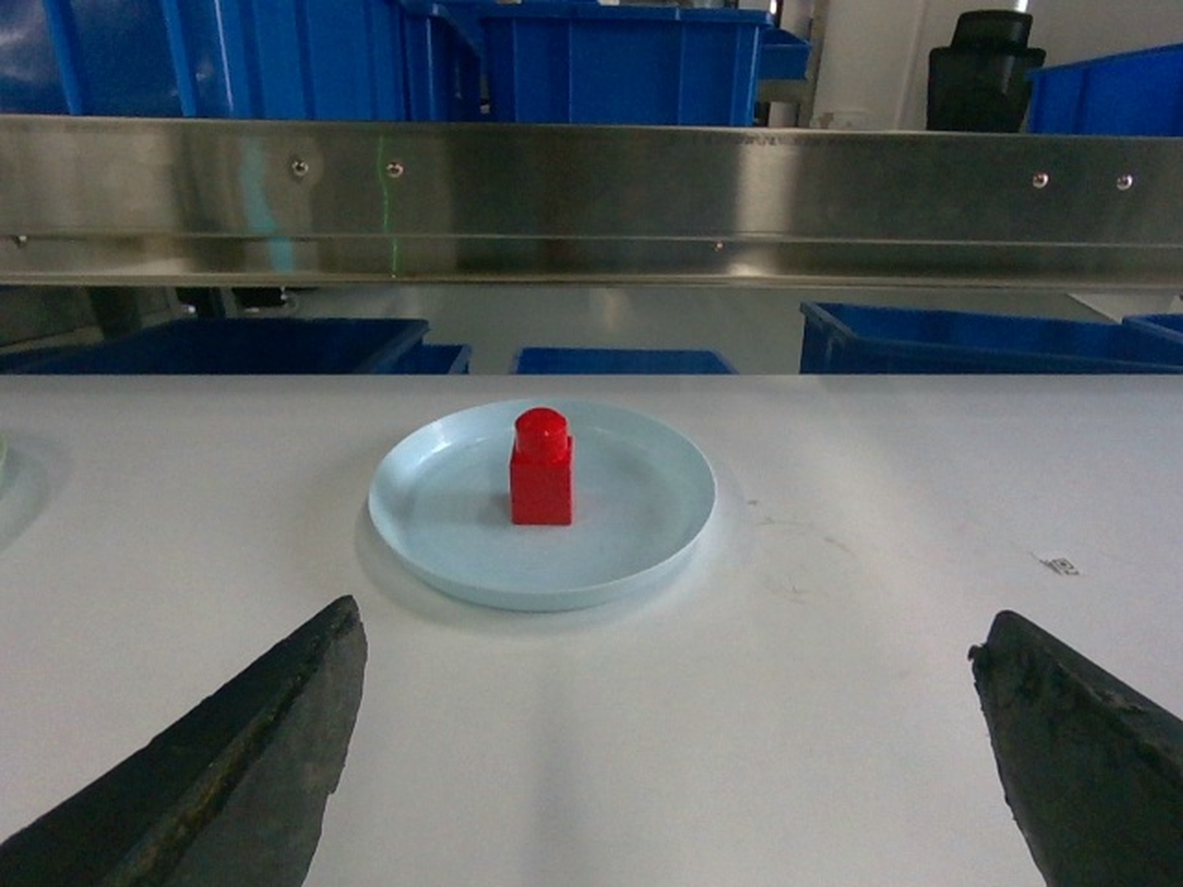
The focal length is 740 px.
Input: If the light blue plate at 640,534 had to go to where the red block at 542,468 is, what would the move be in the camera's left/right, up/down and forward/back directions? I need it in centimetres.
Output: 5.0 cm to the left, 3.5 cm up and 1.5 cm back
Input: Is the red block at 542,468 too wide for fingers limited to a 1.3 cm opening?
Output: Yep
